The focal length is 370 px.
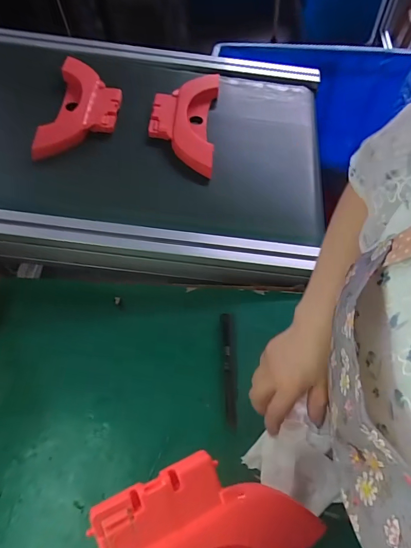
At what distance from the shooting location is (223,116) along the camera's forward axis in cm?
68.8

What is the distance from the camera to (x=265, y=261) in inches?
20.87

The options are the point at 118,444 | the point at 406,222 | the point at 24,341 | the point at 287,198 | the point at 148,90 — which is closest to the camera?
the point at 406,222

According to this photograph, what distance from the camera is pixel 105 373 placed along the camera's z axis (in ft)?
1.589

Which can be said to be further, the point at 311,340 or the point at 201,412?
the point at 201,412

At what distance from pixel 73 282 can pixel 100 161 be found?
20.3 cm

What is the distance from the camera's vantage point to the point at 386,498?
0.212 m

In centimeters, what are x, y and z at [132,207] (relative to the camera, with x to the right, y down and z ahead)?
(-10.9, -10.0, 56.3)

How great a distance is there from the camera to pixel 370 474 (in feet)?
0.753

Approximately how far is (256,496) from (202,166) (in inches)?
18.14

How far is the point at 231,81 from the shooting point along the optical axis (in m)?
0.729

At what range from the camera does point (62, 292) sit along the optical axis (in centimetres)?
55.7

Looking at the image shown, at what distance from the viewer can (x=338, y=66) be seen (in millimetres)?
976

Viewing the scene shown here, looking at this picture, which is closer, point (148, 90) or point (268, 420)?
point (268, 420)

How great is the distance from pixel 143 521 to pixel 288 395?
0.607ft

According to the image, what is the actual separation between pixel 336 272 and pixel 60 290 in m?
0.395

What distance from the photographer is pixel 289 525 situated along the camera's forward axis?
315 mm

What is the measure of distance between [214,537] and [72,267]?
0.419m

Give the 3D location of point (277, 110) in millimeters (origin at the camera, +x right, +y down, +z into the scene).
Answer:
(136, -312, 708)

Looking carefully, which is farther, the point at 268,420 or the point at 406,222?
the point at 268,420

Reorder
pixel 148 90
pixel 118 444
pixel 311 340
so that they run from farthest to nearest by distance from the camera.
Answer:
pixel 148 90
pixel 118 444
pixel 311 340

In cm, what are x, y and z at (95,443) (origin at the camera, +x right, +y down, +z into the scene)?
(-13.4, 20.6, 45.3)
